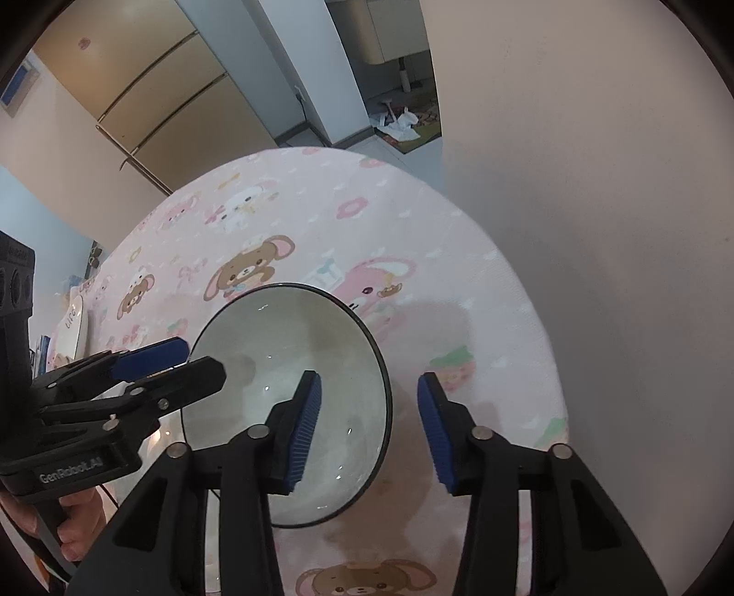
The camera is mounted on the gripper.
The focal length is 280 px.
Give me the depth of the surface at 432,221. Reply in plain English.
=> 19.5 centimetres or so.
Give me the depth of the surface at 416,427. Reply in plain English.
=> I'd say 14.8 centimetres.
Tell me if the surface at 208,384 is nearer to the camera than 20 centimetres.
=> yep
